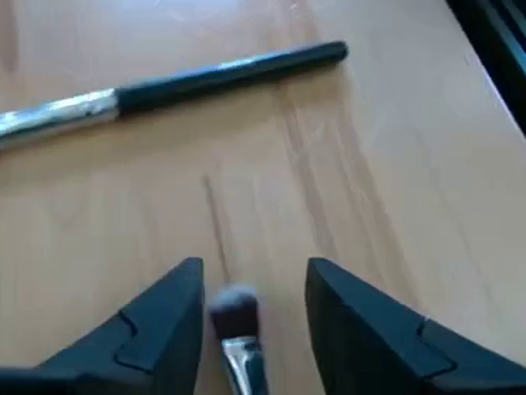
Which edge of the image, left or right, should be trimmed inward to remove the small brush near <239, 324> while keeping the fan brush near <86, 108>? Answer in JSON. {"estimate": "right"}
If the robot pushed the small brush near <239, 324> sideways toward the fan brush near <86, 108>, would it push to the right or left, as seen by the camera? Answer in JSON. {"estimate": "left"}
